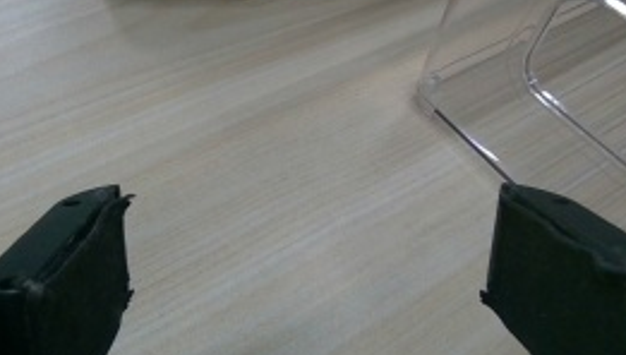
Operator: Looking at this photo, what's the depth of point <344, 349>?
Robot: Around 141 mm
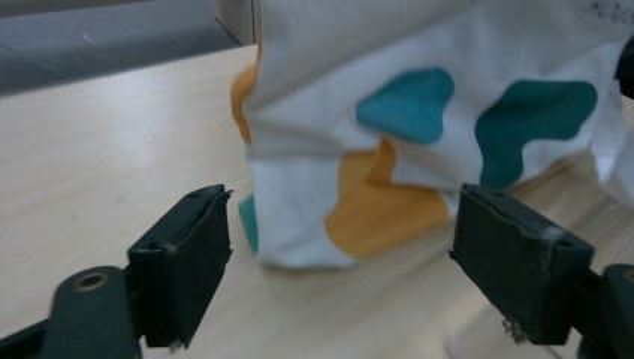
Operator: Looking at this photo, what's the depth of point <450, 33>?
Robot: Around 199 mm
